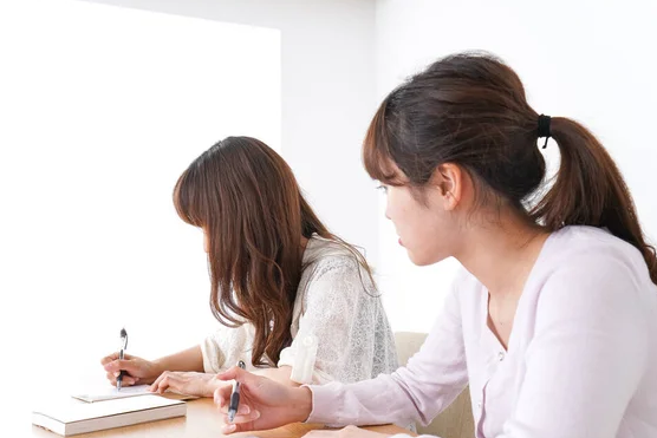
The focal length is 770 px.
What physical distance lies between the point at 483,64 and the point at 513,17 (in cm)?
255

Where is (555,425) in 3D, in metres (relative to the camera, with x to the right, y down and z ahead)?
(0.26, 0.24, 0.88)

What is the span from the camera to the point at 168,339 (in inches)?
147

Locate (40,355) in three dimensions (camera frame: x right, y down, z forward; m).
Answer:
(-1.31, 0.62, 3.49)

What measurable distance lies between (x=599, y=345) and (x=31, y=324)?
3.07 m

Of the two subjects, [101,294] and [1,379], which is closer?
[1,379]

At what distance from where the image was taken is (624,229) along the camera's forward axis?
3.59 ft

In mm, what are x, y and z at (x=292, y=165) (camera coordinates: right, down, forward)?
(-188, -278, 4032)

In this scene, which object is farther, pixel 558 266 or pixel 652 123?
pixel 652 123

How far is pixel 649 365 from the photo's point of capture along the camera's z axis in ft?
3.25

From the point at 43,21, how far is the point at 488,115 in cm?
302

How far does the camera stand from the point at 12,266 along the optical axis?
11.3ft

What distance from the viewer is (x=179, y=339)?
3770mm

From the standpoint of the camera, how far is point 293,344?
5.56 ft

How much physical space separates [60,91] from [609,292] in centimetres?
316

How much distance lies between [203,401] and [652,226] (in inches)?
77.5

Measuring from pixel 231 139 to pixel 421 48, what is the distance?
2295 mm

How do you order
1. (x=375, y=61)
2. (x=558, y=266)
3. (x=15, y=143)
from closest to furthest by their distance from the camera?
1. (x=558, y=266)
2. (x=15, y=143)
3. (x=375, y=61)

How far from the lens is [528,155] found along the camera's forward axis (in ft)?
3.65

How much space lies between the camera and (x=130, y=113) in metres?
3.72

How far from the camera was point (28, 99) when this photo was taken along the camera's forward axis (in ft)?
11.5

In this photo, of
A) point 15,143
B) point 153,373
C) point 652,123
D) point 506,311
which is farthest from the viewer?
point 15,143

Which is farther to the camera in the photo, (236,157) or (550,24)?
(550,24)
